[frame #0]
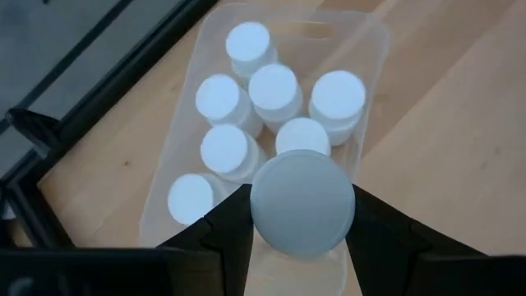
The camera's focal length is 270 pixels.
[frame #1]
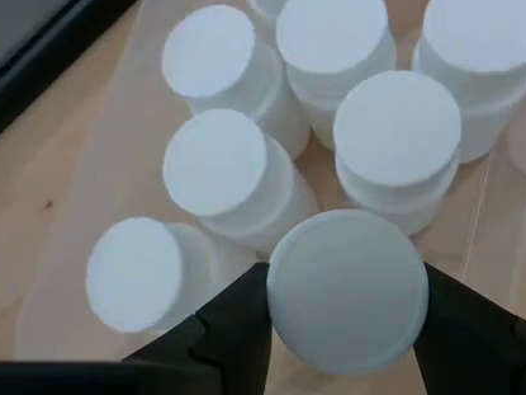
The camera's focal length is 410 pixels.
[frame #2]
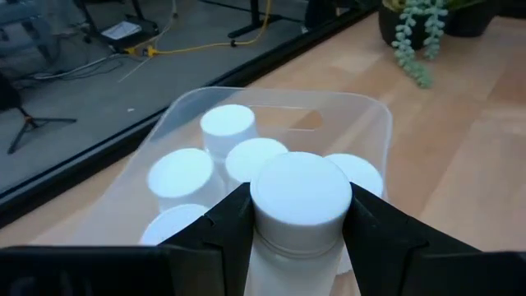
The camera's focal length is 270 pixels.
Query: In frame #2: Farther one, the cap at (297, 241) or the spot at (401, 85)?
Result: The spot at (401, 85)
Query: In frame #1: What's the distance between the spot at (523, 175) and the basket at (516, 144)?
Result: Approx. 1.5 centimeters
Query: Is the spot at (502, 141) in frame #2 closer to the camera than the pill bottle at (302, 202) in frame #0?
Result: Nope
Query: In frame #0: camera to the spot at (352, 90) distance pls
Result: Approx. 18.5 centimeters
